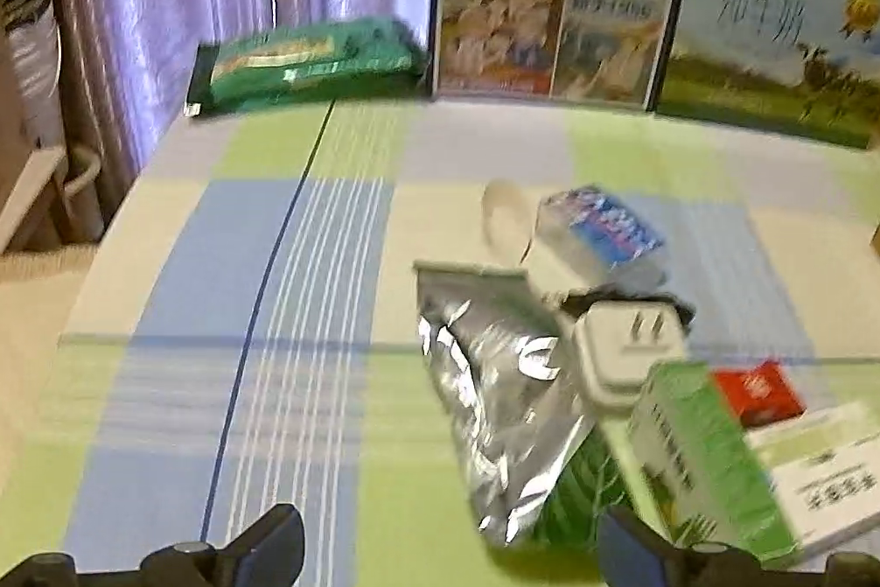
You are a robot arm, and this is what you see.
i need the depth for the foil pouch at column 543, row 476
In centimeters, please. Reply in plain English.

Relative to the camera, the foil pouch at column 543, row 476 sits at a depth of 27.8 centimeters.

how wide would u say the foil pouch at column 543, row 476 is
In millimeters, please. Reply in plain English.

The foil pouch at column 543, row 476 is approximately 68 millimeters in width.

